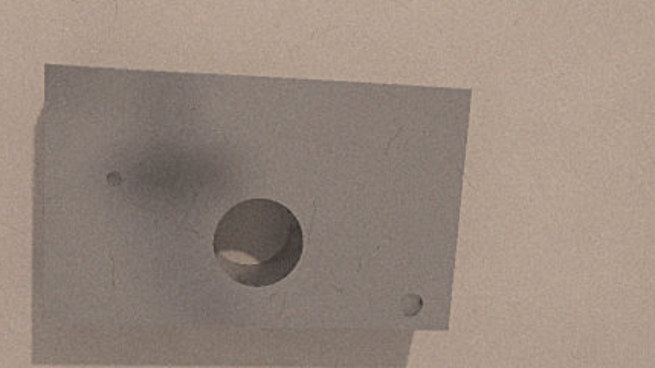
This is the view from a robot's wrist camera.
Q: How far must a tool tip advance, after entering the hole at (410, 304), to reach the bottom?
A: About 3 mm
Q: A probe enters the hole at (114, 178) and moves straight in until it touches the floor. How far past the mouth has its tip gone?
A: About 4 mm
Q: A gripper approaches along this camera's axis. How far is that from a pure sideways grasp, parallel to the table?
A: About 76°
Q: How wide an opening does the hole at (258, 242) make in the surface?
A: About 33 mm
